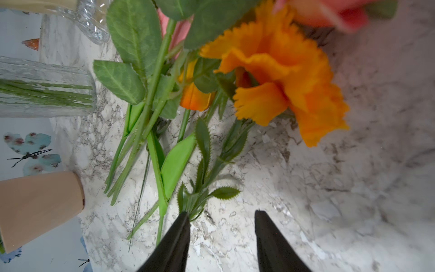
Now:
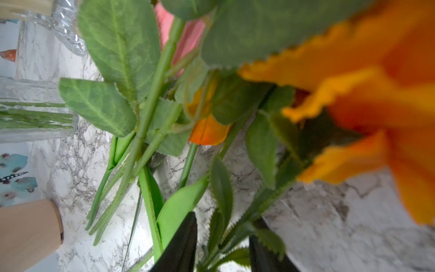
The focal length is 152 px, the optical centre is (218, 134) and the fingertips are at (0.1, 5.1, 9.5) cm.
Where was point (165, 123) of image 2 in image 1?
[165, 92]
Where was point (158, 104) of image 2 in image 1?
[160, 79]
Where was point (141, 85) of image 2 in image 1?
[148, 65]
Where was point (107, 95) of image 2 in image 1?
[126, 72]
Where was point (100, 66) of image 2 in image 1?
[120, 52]
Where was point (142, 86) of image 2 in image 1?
[149, 67]
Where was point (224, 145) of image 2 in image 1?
[207, 112]
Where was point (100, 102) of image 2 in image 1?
[121, 77]
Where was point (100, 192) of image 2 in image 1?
[116, 157]
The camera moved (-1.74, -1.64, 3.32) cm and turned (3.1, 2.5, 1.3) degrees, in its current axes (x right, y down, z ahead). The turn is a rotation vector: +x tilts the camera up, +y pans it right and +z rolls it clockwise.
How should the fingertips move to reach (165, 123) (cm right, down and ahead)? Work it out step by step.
Match in image 1: (165, 92)
Lens distortion: small, but non-square pixels can throw off triangulation
Estimated depth ~ 7.8 cm
Right of the camera = (x - centre x) * depth / focal length = (165 - 218) * 7.8 / 152 = -2.7 cm
Down from the camera = (y - centre y) * depth / focal length = (123 - 134) * 7.8 / 152 = -0.6 cm
From the fingertips = (right, down, depth) - fingertips = (-2.7, -0.6, 7.8) - (0.1, 5.1, 9.5) = (-2.8, -5.7, -1.7) cm
Is that point where the fingertips would close? no
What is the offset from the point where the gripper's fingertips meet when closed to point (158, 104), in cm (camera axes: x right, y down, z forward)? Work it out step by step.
Match in image 1: (160, 79)
Lens distortion: small, but non-square pixels can throw off triangulation
Estimated depth ~ 8.0 cm
Right of the camera = (x - centre x) * depth / focal length = (158 - 218) * 8.0 / 152 = -3.2 cm
Down from the camera = (y - centre y) * depth / focal length = (104 - 134) * 8.0 / 152 = -1.6 cm
From the fingertips = (right, down, depth) - fingertips = (-3.2, -1.6, 8.0) - (0.1, 5.1, 9.5) = (-3.3, -6.7, -1.5) cm
Is that point where the fingertips would close? no
